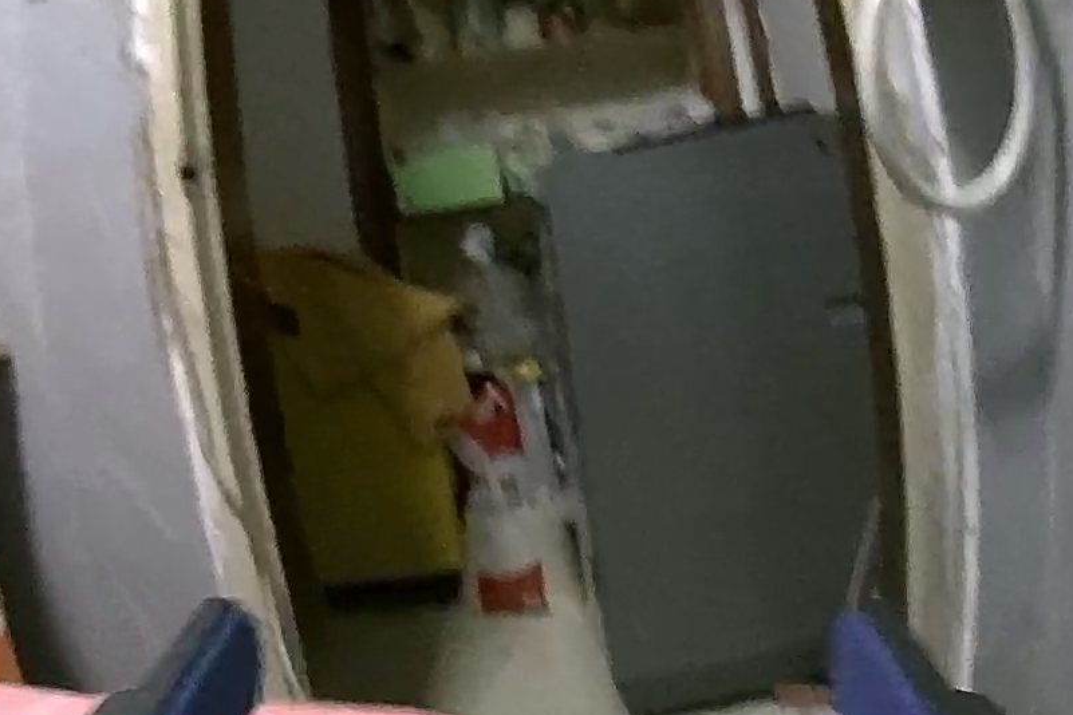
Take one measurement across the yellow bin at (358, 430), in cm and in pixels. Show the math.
Physical span ≈ 73.6 cm
Opposite edges: (349, 255), (404, 586)
Apparent span = √((404 - 349)² + (586 - 255)²) = 336 px
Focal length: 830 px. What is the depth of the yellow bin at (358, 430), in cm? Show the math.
Distance from the camera = focal length × physical span / apparent span = 830 × 73.6 / 336 = 181.8 cm
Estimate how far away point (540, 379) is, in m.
1.753
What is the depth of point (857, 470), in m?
1.113
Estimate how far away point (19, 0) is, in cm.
71.3
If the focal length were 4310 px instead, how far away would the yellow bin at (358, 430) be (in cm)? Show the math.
Distance from the camera = focal length × physical span / apparent span = 4310 × 73.6 / 336 = 944.1 cm
